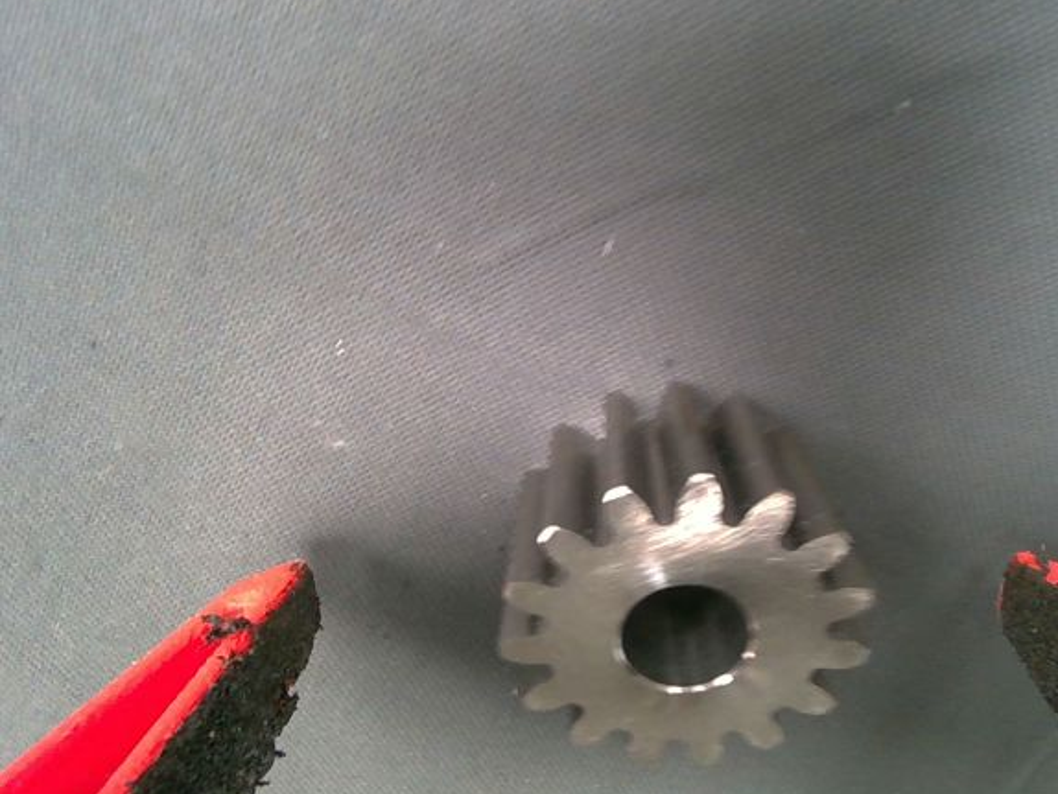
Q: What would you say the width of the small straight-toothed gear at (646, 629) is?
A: 42 mm.
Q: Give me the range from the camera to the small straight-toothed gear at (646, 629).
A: 89 mm.
